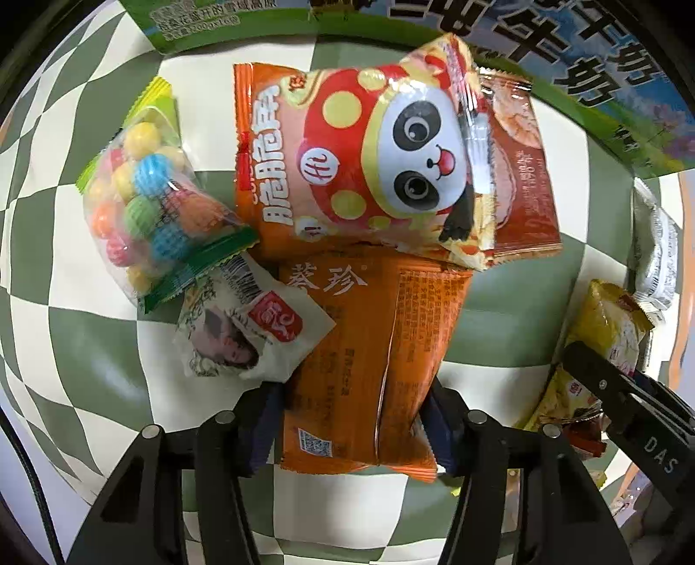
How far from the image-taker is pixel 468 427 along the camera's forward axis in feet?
0.214

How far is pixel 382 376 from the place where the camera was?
85 millimetres

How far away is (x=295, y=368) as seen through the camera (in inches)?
3.61

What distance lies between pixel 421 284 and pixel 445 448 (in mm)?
51

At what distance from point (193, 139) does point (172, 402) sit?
0.457 ft

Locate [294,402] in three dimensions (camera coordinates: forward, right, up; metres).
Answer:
(0.093, -0.020, -0.041)

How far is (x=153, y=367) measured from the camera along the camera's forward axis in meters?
0.113

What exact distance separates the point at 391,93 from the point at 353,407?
0.100 meters

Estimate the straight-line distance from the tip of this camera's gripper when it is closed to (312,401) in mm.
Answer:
42

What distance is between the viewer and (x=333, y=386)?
0.290 feet

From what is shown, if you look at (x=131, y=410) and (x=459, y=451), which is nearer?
(x=459, y=451)

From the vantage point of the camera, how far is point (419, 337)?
83 mm

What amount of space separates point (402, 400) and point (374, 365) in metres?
0.016

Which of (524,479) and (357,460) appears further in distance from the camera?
(357,460)

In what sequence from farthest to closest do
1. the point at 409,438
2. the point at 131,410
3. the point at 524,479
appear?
the point at 131,410 → the point at 409,438 → the point at 524,479

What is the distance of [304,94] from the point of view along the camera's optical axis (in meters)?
0.065

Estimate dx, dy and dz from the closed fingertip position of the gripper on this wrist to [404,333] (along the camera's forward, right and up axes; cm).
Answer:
(-4.7, 1.8, 2.2)

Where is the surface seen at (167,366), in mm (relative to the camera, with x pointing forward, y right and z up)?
(113, -94, -39)

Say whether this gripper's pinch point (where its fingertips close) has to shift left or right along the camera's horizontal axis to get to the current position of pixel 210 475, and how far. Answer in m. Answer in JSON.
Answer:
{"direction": "left", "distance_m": 0.032}

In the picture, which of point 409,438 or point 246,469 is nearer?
point 246,469

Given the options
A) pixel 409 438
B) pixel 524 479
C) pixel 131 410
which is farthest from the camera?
pixel 131 410

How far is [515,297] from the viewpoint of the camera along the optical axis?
0.399 ft

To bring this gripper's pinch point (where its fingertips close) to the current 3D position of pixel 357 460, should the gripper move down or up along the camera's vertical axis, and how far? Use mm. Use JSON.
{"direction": "down", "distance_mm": 28}

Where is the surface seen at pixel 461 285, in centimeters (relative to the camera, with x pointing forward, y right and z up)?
(8.2, 3.7, 0.2)

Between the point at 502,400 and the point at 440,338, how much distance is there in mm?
85

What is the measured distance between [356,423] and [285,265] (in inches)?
2.39

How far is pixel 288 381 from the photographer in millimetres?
93
